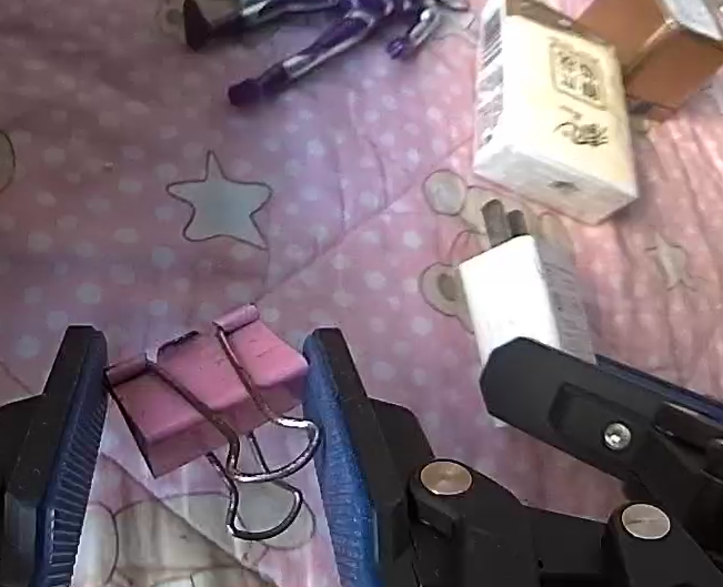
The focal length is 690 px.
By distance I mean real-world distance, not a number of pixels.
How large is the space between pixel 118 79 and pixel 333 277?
0.081m

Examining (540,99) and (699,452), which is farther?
(540,99)

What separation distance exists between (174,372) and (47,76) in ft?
0.328

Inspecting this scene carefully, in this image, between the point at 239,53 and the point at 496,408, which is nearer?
the point at 496,408

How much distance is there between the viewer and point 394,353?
18.2 centimetres

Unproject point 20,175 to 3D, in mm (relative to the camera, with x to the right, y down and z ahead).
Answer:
(-84, -28, 152)

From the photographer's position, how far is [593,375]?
0.135 metres

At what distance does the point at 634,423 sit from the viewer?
0.122m

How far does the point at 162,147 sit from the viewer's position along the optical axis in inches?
6.81

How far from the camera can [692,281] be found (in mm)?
251

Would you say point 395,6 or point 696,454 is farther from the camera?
point 395,6

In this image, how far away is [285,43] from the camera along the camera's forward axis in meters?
0.205

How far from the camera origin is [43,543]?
7.1 cm

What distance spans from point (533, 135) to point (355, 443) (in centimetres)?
13.8

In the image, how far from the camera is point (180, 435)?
0.373ft

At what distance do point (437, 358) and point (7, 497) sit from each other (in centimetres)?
13.0

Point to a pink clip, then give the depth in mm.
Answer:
(198, 406), 116 mm

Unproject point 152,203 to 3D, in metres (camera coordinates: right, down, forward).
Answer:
(-0.053, -0.022, 0.166)
